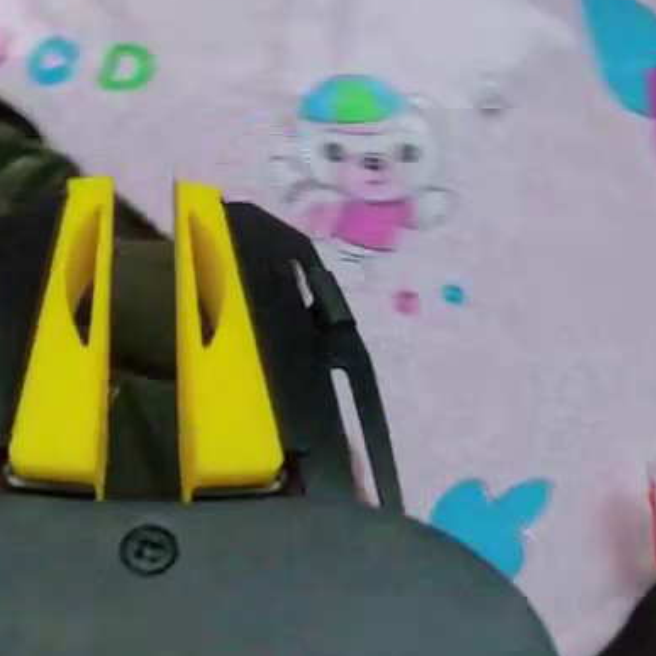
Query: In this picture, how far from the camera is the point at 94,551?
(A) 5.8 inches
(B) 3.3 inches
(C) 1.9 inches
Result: (C) 1.9 inches
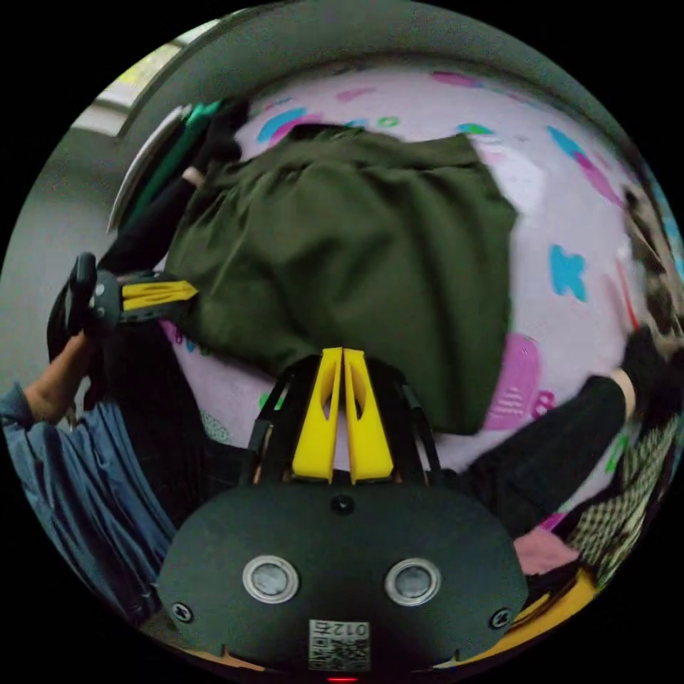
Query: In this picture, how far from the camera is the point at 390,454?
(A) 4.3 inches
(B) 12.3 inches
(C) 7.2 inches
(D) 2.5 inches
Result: (D) 2.5 inches
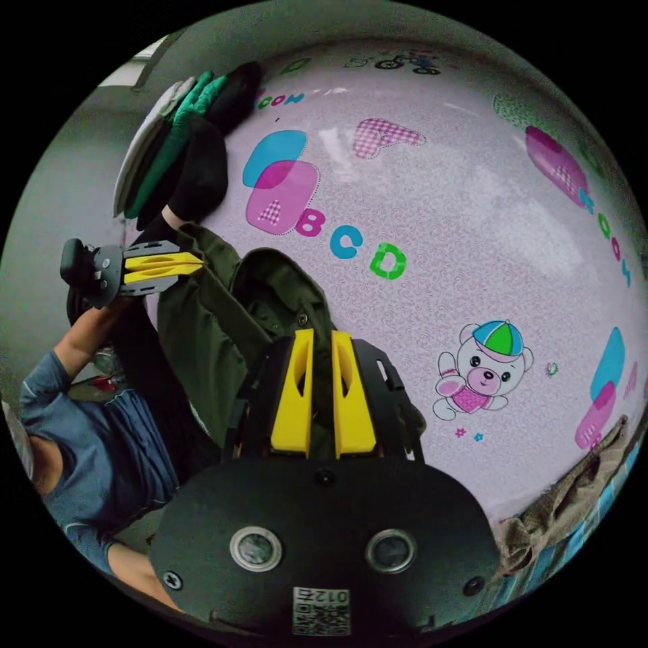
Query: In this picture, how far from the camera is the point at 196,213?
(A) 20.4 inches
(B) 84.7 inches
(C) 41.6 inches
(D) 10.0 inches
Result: (D) 10.0 inches
